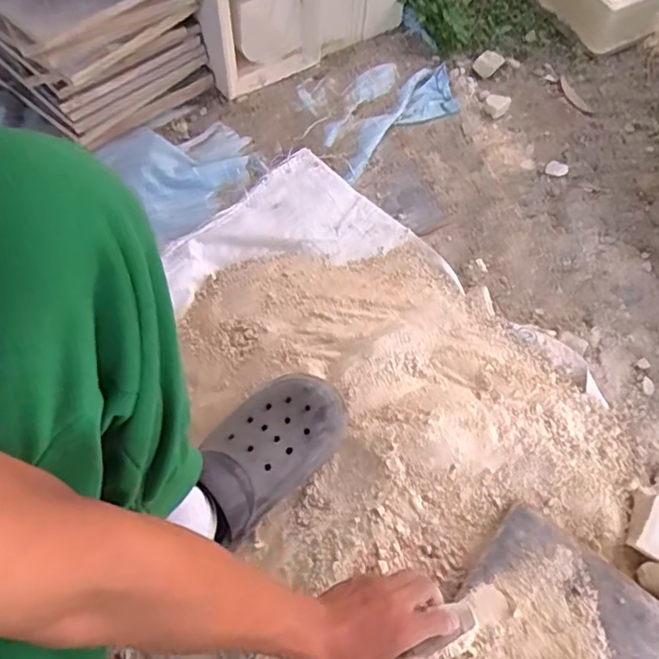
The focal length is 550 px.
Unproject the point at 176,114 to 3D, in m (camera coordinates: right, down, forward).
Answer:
(-0.262, -0.370, 0.951)

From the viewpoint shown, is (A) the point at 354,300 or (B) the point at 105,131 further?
(B) the point at 105,131

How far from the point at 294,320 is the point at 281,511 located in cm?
24.2

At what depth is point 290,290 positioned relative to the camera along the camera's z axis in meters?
0.782

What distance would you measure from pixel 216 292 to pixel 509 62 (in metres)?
0.781

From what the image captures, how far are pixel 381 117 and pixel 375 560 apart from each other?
0.738 metres

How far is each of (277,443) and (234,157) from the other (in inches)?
20.17

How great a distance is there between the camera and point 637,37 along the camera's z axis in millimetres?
1128

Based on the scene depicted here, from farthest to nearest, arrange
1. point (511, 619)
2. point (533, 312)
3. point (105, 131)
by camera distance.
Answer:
point (105, 131) > point (533, 312) > point (511, 619)

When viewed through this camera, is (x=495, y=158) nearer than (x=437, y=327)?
No

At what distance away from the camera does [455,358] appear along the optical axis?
69.9 centimetres

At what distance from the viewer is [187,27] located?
0.876 metres

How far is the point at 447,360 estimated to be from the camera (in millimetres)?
696

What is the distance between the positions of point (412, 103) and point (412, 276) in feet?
1.309

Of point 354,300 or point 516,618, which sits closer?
point 516,618

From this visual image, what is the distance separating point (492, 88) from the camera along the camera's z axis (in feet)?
3.477

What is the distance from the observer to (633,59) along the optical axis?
1.120 meters

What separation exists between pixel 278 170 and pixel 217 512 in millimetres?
538

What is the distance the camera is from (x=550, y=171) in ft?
3.106

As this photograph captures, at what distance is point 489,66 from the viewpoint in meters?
1.067

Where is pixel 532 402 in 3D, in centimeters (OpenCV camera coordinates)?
(25.1, 9.0, 67.1)

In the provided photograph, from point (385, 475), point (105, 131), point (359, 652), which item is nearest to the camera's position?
point (359, 652)

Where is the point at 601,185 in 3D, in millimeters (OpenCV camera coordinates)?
(477, -252, 929)
